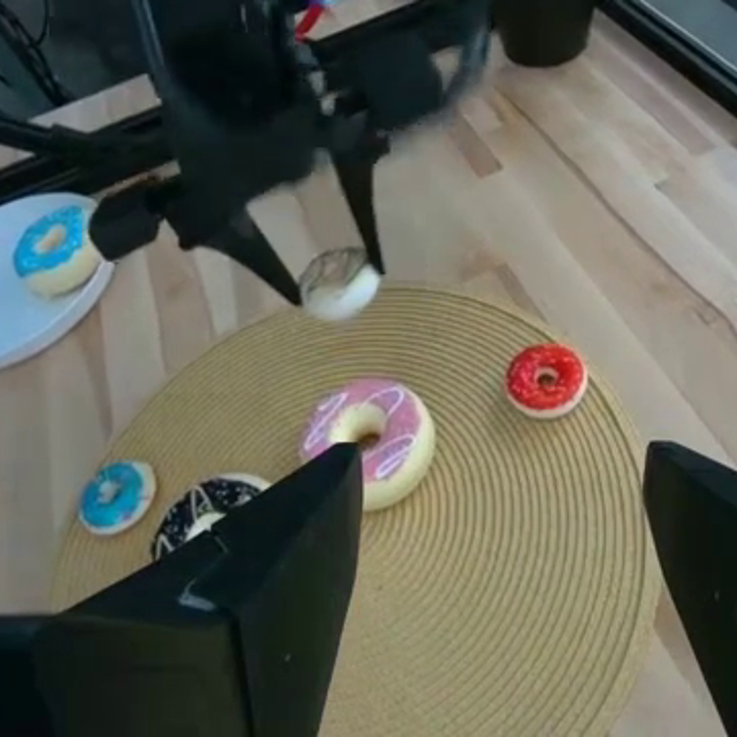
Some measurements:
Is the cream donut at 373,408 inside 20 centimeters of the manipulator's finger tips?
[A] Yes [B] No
[B] No
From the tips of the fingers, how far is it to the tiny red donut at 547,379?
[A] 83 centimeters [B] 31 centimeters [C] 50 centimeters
[B] 31 centimeters
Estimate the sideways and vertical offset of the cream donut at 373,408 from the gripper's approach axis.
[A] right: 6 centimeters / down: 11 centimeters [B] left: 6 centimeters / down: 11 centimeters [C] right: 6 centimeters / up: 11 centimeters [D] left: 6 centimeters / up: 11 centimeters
[B] left: 6 centimeters / down: 11 centimeters
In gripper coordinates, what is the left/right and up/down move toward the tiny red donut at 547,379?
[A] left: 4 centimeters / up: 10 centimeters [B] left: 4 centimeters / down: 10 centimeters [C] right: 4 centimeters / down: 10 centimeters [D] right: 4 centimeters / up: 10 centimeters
[C] right: 4 centimeters / down: 10 centimeters
